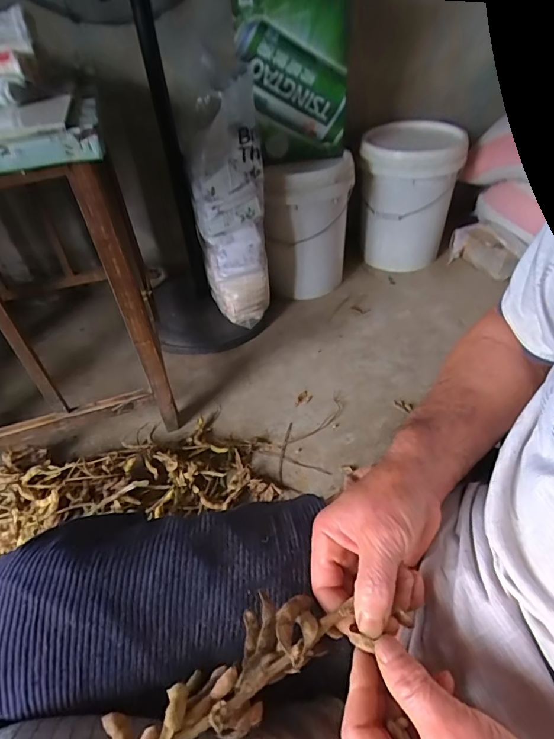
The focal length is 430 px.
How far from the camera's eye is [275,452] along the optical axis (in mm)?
924

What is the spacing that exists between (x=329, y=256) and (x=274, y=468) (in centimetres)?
69.7

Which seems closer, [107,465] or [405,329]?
[107,465]

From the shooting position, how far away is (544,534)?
26.9 cm

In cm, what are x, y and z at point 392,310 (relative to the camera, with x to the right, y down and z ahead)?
(35.0, -17.9, 129.7)

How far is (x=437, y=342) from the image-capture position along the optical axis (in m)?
1.19

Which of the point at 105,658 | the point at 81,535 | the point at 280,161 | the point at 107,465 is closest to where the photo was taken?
the point at 105,658

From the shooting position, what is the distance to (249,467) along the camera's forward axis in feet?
2.88

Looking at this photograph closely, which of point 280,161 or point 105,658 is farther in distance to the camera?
point 280,161

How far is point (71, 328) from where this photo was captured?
133.6 cm

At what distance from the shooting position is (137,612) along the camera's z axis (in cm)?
29.2

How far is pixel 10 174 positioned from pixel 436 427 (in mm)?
632

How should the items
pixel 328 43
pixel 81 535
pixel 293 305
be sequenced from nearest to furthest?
pixel 81 535 → pixel 328 43 → pixel 293 305

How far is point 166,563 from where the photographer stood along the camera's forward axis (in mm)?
310

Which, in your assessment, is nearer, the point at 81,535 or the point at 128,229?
the point at 81,535

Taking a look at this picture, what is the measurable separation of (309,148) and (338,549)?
1191 mm

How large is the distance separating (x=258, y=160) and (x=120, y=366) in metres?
0.64

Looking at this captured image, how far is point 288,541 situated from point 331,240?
1.06 metres

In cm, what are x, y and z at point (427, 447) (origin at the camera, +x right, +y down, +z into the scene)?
(12.0, 6.2, 33.9)

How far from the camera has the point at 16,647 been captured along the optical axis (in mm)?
275

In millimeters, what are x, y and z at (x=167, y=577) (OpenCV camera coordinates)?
(-78, 148, 304)

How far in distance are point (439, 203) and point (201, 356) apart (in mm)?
860

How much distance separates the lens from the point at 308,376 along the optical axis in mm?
1093
